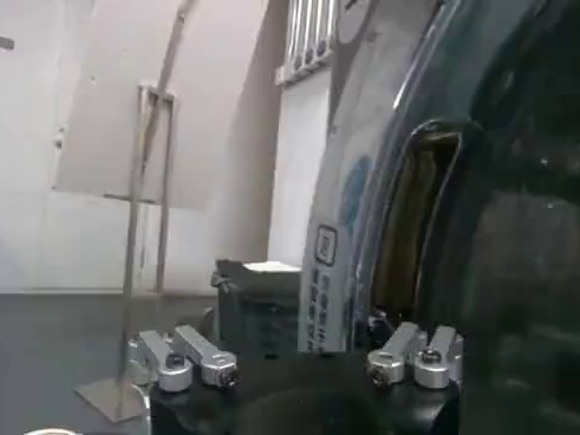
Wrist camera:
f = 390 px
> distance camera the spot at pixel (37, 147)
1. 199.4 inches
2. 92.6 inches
2. 92.6 inches
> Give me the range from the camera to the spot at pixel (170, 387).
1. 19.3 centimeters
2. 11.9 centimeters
2. 11.9 centimeters
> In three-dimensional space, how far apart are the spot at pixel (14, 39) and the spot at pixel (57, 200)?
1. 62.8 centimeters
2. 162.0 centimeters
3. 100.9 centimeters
3. 100.9 centimeters
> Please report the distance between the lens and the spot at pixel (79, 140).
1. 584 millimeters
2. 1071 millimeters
2. 1071 millimeters
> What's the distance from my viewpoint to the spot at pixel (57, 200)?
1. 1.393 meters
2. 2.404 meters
2. 2.404 meters
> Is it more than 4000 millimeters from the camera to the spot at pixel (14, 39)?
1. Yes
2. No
2. No
